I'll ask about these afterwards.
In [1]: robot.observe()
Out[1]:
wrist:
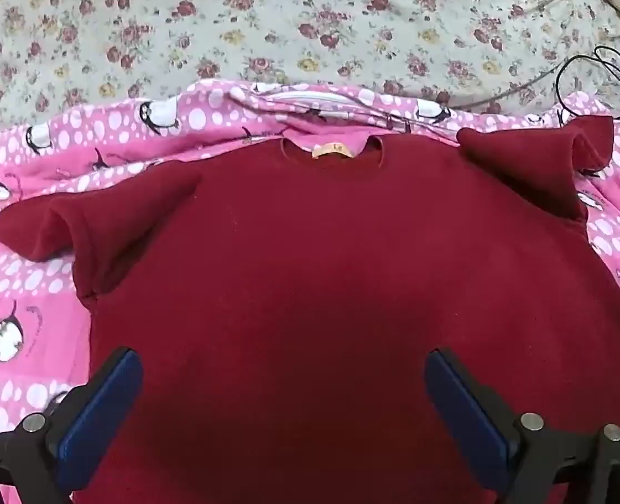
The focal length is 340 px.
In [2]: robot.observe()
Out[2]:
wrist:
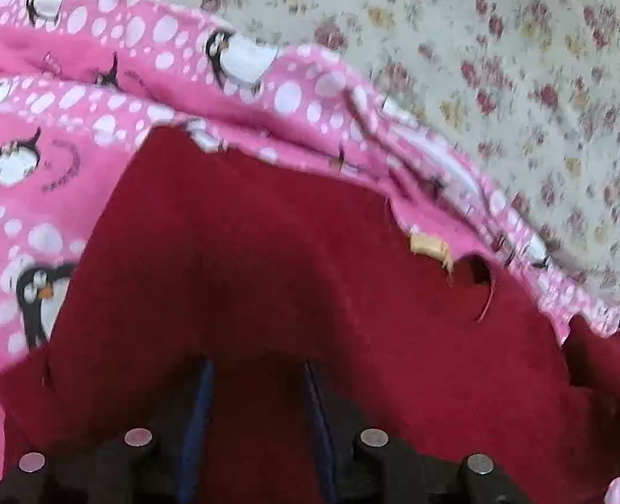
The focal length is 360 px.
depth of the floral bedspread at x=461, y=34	27.1 cm.
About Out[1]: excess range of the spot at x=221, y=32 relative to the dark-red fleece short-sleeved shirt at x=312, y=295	15.5 cm.
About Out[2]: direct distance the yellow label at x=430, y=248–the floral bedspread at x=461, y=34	21.2 cm.
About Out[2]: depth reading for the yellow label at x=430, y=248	25.0 cm.
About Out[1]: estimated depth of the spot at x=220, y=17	34.8 cm.
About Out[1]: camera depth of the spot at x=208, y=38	35.0 cm.
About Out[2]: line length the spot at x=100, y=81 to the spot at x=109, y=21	5.3 cm.
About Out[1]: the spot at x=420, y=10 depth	36.0 cm.
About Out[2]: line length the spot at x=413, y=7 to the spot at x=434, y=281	24.0 cm.
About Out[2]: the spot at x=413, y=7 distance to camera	25.9 cm.
